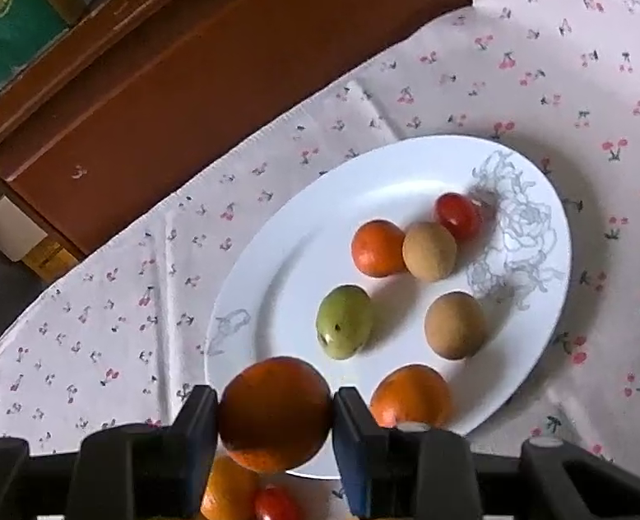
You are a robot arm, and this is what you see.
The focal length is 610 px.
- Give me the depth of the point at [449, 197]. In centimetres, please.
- Approximately 30.0 centimetres.
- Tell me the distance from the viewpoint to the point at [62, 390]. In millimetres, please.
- 428 millimetres or so.
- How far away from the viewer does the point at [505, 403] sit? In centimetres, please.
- It's roughly 23.8 centimetres from the lens.
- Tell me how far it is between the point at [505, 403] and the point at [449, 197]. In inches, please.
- Straight line: 4.3 inches.
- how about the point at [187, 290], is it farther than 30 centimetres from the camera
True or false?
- True
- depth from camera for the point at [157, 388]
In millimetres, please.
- Its depth is about 367 millimetres.
